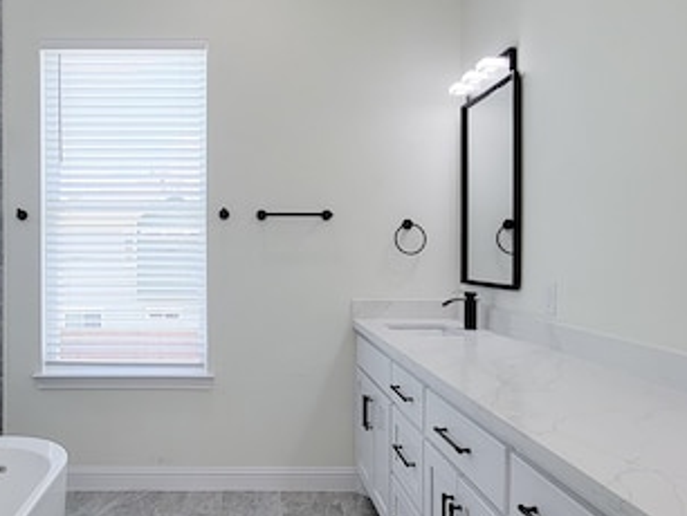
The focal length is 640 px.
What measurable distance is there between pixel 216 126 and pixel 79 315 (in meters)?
1.20

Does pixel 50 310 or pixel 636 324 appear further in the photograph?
pixel 50 310

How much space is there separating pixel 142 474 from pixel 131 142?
5.62 ft

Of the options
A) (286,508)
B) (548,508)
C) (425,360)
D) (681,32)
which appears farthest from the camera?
(286,508)

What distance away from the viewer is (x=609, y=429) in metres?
1.35

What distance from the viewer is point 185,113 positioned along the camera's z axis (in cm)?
323

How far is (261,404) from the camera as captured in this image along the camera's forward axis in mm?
3238

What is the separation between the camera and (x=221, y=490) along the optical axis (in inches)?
124

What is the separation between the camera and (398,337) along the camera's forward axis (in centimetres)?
272

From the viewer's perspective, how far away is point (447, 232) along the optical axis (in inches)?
134

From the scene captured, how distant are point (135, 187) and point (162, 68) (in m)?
0.62

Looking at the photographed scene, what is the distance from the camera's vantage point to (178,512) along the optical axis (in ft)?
9.39

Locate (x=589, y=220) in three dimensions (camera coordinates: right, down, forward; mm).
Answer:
(759, -113, 2251)

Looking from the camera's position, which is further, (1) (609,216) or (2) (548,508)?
(1) (609,216)

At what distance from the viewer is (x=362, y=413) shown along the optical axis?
310 cm

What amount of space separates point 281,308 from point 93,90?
1.48m

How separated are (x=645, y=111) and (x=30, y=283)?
2.69m

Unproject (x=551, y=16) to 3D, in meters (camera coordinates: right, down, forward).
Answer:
(0.71, -0.86, 2.53)

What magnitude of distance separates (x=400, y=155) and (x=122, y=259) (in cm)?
152

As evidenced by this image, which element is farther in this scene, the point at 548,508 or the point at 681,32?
the point at 681,32

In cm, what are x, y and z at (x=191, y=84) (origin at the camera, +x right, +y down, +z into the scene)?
(-80, -89, 323)

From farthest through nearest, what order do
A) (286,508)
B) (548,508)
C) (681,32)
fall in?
(286,508), (681,32), (548,508)

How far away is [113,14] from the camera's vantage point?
3135mm
